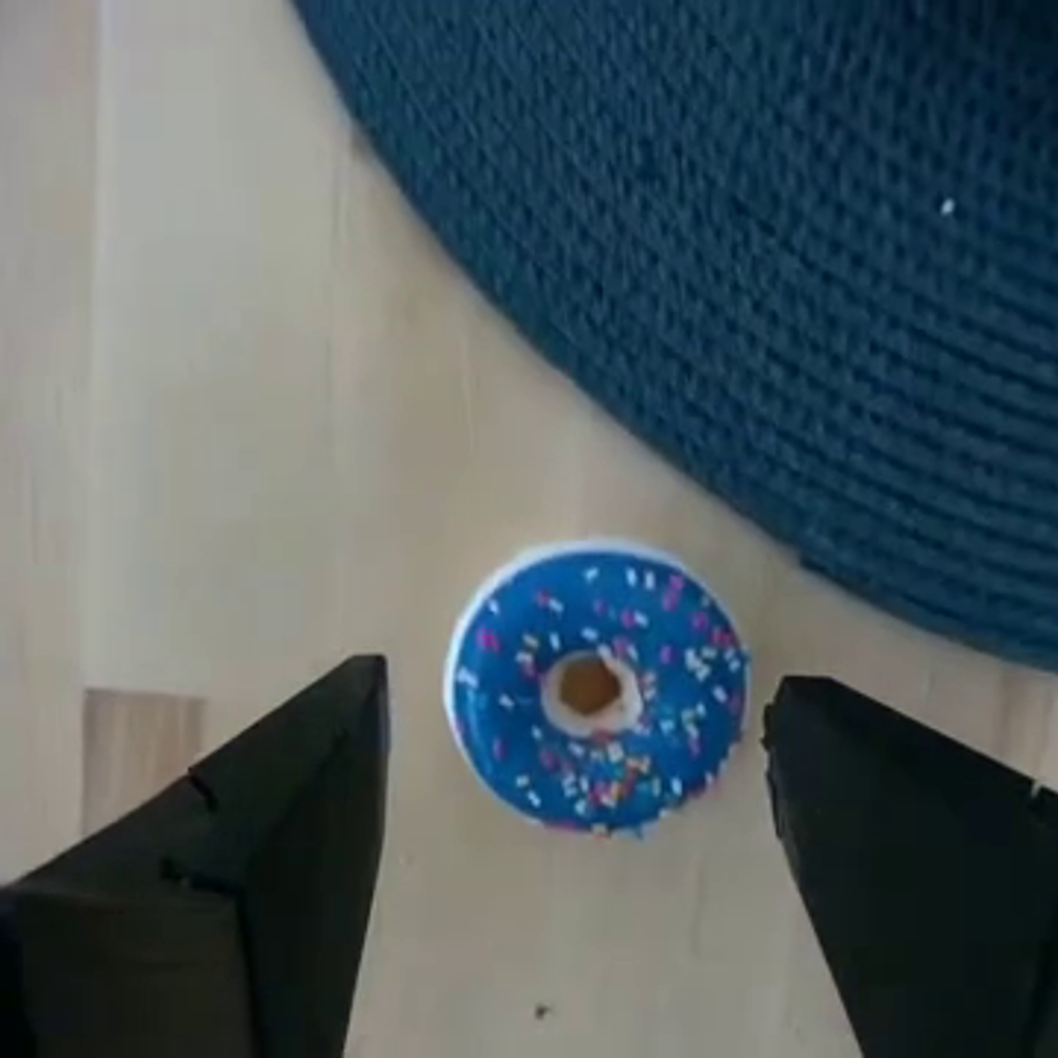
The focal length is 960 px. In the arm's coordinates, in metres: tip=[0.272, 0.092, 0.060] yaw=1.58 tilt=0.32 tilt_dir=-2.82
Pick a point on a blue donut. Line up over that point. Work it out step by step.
Blue donut: at (589, 601)
Going straight down, the gripper lands at: (593, 653)
Offset right in the picture ≈ -0.001 m
Offset up in the picture ≈ 0.008 m
Picture right, in the arm's axes = (cos(yaw), sin(yaw)) = (cos(1.58), sin(1.58)) = (-0.009, 1.000)
Picture up, in the arm's axes = (-sin(yaw), cos(yaw)) = (-1.000, -0.009)
Move = offset right × picture right + offset up × picture up = -0.001 × (-0.009, 1.000) + 0.008 × (-1.000, -0.009) = (-0.008, -0.001) m
Goal = tip + move = (0.272, 0.092) + (-0.008, -0.001) = (0.264, 0.091) m
Distance to move = √((-0.008)² + (-0.001)²) = 0.008 m
Already lined up (within 0.02 m)? 0.008 < 0.02, so yes
